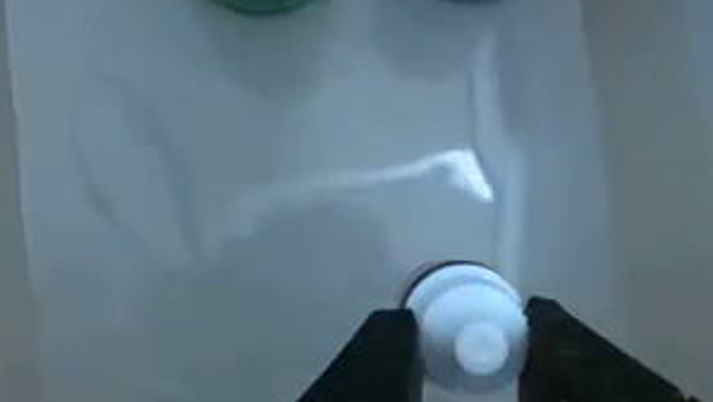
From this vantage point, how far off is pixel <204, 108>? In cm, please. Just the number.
16.5

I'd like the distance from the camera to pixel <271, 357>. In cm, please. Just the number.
16.3

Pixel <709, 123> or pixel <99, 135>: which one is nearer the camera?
pixel <709, 123>

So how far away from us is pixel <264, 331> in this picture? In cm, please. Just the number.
16.3

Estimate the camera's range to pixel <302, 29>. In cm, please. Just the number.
16.7

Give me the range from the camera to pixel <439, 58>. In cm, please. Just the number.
16.9

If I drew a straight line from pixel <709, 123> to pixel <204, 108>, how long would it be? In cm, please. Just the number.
9.9

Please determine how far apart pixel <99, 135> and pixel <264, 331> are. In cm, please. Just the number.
5.3

